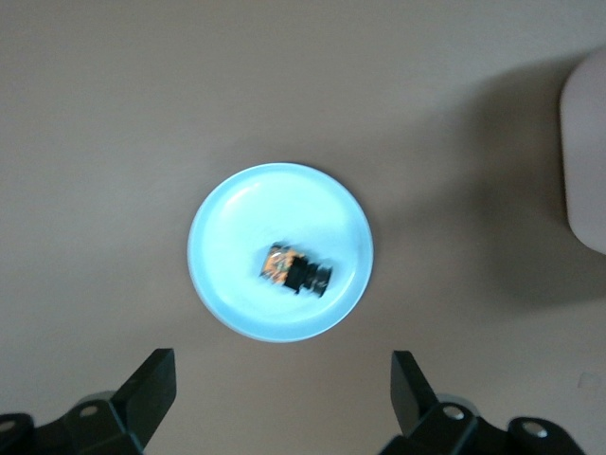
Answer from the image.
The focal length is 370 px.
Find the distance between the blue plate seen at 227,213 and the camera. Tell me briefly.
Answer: Close to 0.374 m.
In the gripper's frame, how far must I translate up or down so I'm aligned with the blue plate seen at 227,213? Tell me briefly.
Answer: Move 0.062 m up.
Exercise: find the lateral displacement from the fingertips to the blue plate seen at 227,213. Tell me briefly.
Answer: Close to 0.070 m to the left.
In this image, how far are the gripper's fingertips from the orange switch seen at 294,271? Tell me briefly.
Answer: approx 0.197 m
